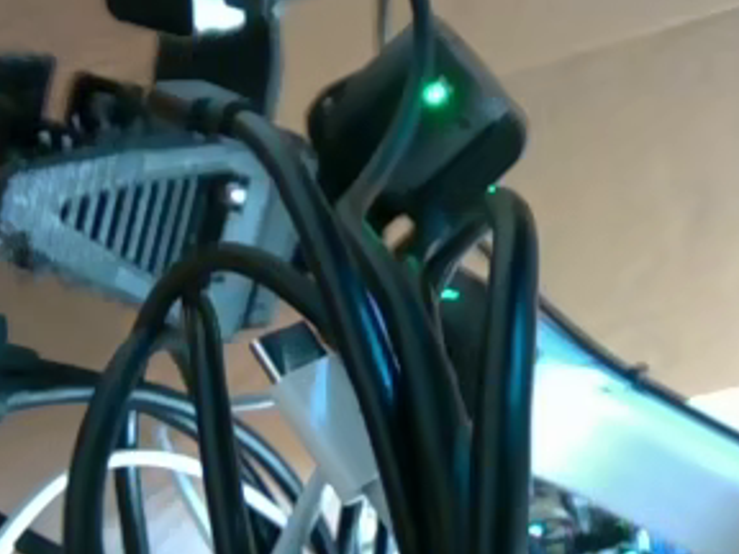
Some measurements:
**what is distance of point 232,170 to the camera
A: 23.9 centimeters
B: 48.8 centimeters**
A

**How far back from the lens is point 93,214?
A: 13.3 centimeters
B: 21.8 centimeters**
B

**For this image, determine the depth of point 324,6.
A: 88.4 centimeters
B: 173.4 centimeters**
A

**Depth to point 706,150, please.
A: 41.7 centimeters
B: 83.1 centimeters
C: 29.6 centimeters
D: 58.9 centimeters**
B

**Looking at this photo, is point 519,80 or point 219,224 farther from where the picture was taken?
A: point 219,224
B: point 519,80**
B

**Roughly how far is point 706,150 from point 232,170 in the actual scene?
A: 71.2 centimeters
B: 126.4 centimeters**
A

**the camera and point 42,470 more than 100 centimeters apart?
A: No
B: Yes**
A

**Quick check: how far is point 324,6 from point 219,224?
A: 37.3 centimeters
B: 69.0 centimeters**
B

